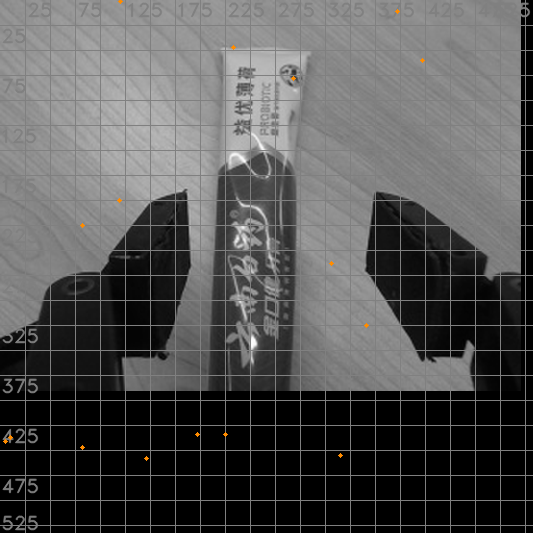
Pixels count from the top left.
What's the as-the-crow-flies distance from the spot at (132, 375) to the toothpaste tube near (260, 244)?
7.5 cm
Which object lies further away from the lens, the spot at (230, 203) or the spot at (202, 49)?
The spot at (202, 49)
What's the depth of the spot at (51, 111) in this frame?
16.9 cm
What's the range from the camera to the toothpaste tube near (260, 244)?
13.8 cm
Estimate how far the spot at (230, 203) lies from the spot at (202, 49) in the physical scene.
9.3 cm
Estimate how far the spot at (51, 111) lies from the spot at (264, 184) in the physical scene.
11.3 cm
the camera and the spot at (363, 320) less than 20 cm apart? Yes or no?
Yes
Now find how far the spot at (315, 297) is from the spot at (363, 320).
2.3 cm
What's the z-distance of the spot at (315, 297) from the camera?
15.6 cm
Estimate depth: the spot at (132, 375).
14.1 cm
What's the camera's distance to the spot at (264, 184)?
14.7 cm
